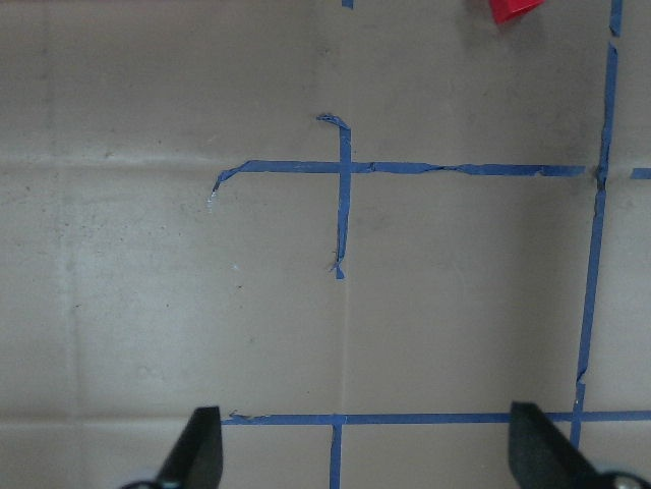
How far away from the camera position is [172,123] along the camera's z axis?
1.340 feet

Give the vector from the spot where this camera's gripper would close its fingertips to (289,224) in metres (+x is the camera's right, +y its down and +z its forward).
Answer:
(-0.049, -0.075, 0.268)

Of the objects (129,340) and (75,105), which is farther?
(129,340)

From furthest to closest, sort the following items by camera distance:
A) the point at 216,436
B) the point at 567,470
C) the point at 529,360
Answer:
the point at 529,360
the point at 216,436
the point at 567,470

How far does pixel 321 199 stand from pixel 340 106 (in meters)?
0.083

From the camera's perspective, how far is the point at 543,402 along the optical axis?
46.6 cm

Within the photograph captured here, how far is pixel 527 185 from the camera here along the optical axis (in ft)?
1.419

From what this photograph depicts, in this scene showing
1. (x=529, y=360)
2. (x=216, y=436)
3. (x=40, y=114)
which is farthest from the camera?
(x=529, y=360)

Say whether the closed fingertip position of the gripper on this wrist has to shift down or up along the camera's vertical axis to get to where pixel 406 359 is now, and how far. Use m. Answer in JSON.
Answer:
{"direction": "down", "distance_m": 0.053}

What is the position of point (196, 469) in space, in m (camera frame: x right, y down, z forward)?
(-0.034, 0.057, 0.118)

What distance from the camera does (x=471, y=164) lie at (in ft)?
1.401

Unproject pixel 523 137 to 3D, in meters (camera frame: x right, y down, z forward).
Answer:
(0.174, -0.094, 0.426)

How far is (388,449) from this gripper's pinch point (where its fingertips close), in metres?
0.343

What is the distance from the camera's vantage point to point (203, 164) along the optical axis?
41.5 cm

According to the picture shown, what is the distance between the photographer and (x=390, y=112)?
0.416 m

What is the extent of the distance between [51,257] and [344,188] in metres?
0.270

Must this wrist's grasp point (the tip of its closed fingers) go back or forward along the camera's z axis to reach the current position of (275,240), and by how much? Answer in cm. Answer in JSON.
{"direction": "forward", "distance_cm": 26.9}

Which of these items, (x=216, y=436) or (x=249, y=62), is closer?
(x=216, y=436)

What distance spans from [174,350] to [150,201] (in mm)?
141

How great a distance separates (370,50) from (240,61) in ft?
0.370

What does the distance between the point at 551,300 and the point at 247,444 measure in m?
0.326

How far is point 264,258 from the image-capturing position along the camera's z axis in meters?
0.431

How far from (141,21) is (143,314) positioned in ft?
0.837

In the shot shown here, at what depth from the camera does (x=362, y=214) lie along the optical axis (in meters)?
0.429

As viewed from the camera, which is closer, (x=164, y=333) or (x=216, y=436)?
(x=216, y=436)

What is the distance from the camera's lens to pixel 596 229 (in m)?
0.442

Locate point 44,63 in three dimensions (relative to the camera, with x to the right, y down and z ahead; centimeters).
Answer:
(-24.3, -15.0, 39.6)
